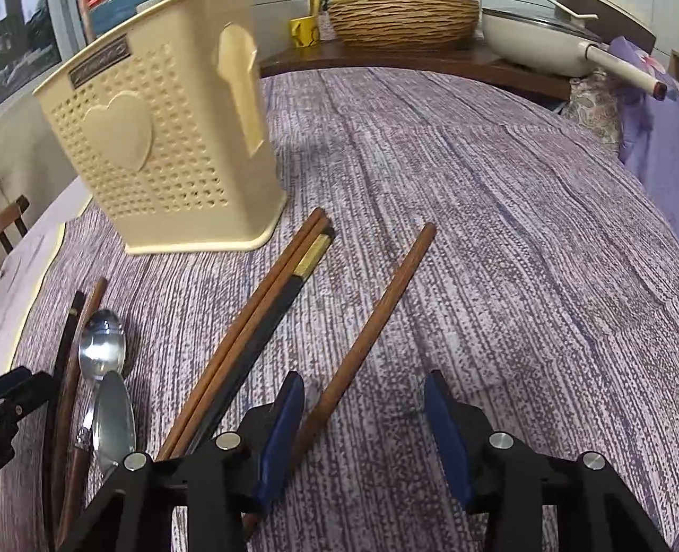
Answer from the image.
Quick one: depth of the spot at pixel (x=421, y=206)? About 0.206 meters.
Which is closer to the camera if you compare the spot at pixel (x=557, y=77) and the spot at pixel (x=578, y=315)? The spot at pixel (x=578, y=315).
What distance is there between the spot at pixel (x=557, y=77) and the spot at pixel (x=579, y=197)? About 0.509 meters.
